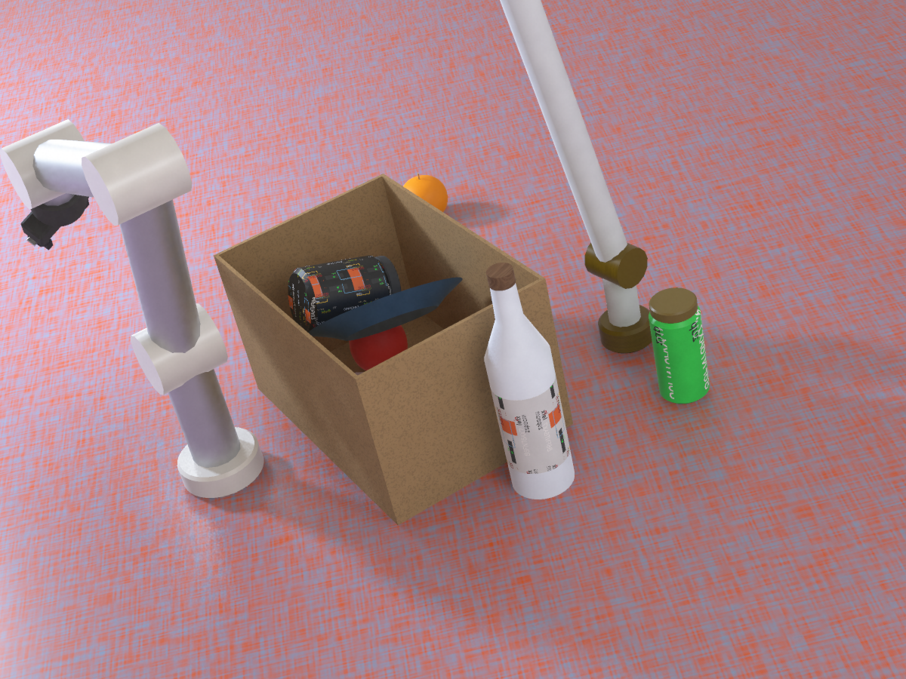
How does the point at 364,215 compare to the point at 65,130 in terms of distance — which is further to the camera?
the point at 364,215

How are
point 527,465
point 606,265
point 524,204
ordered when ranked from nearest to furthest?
point 527,465 < point 606,265 < point 524,204

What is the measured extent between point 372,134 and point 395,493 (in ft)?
3.33

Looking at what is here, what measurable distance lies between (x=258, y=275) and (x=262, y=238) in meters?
0.05

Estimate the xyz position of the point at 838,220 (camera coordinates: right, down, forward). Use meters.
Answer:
(0.543, -0.168, 2.163)

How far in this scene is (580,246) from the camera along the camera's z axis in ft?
7.34

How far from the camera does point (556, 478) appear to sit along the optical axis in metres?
1.80

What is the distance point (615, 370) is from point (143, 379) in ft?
2.23

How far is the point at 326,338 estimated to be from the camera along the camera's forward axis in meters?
2.12

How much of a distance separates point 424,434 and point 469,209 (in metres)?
0.68

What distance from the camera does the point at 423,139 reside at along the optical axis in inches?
102.63

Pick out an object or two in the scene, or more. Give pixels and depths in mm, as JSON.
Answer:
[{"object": "jar", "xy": [339, 287], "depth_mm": 1924}]

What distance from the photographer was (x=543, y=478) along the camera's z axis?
1790 mm

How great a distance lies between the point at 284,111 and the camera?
9.193 feet

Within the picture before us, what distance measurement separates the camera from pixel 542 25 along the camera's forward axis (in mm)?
1710

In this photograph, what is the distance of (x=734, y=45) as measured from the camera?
8.745 ft

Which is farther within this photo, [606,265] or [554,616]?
[606,265]

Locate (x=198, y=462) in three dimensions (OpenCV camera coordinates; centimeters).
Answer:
(-32.0, 15.4, 192.7)
